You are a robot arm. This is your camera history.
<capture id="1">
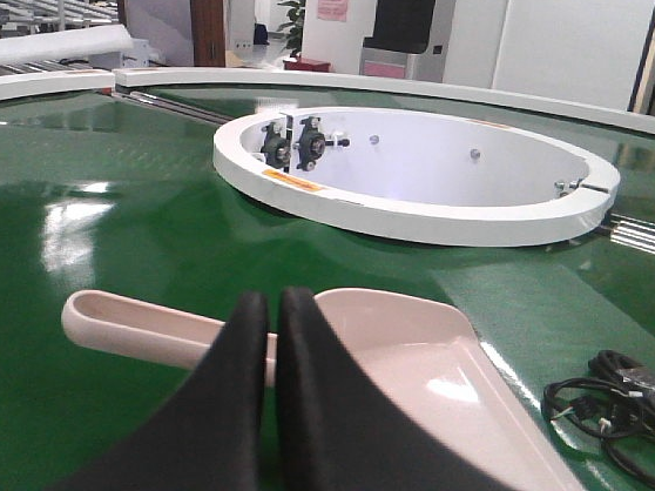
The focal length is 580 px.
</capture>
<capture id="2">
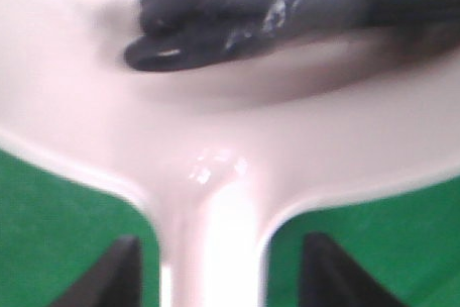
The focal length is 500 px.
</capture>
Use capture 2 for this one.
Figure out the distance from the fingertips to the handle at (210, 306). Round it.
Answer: 0.01 metres
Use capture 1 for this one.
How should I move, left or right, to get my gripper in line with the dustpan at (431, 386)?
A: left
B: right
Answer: B: right
